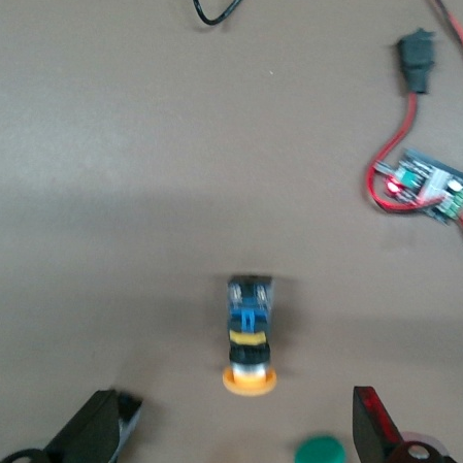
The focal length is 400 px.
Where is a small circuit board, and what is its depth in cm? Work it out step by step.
Location: (421, 179)
Edges: (413, 202), (434, 159)
Apparent size = √((434 - 413)² + (202 - 159)²) = 48 px
Actual size ≈ 3.2 cm
Depth = focal length × actual size / apparent size = 400 × 3.2 / 48 = 26.7 cm
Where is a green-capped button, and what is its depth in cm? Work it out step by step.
Location: (320, 454)
Edges: (295, 459), (344, 453)
Apparent size = √((344 - 295)² + (459 - 453)²) = 49 px
Actual size ≈ 3.7 cm
Depth = focal length × actual size / apparent size = 400 × 3.7 / 49 = 30.2 cm
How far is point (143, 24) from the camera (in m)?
0.273
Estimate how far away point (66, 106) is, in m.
0.287
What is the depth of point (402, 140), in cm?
27.3
